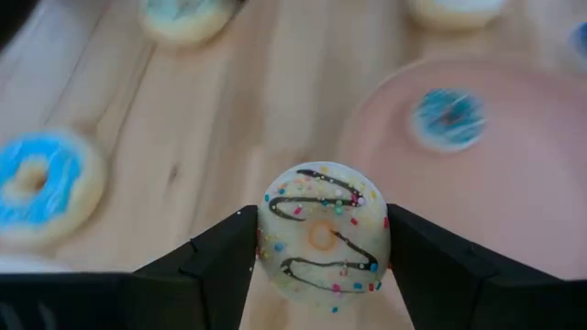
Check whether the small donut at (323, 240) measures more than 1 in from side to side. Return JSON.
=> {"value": true}
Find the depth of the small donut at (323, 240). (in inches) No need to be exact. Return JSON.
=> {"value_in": 4}
